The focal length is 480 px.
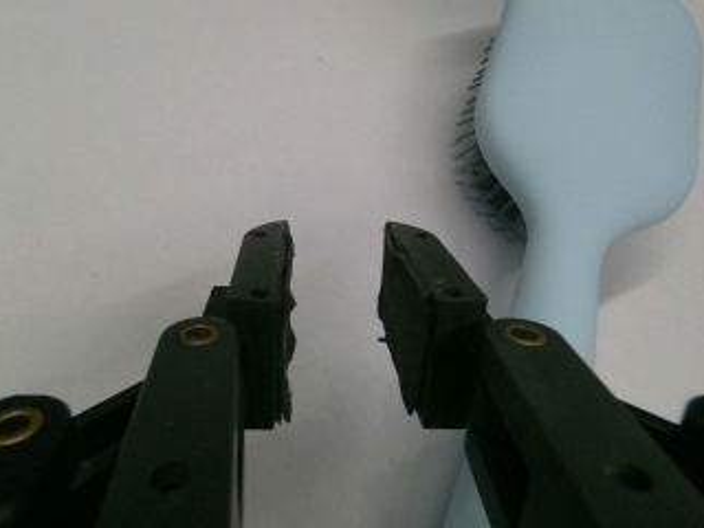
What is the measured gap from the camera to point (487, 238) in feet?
0.562

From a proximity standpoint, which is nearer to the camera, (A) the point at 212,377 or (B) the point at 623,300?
(A) the point at 212,377

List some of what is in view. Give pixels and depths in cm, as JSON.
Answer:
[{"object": "hairbrush", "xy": [599, 141], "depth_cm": 15.2}]

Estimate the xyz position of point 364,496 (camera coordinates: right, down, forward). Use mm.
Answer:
(3, 60, 124)

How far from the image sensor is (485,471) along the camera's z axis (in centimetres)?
7.6

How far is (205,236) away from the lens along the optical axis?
0.483 feet

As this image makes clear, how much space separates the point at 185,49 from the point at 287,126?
0.054 meters

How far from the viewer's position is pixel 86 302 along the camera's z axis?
0.423 ft

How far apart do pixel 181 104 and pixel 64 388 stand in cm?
10.5

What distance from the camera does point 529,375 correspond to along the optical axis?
6.9 cm

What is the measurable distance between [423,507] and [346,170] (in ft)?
0.358

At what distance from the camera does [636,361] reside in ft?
0.529

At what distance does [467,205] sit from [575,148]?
0.039 m

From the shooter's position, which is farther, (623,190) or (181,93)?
(181,93)

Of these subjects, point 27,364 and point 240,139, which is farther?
point 240,139

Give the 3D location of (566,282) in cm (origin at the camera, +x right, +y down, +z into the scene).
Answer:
(5.6, 0.5, 13.2)

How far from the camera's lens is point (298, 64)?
0.192m

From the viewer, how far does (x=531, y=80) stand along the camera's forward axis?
0.158 metres
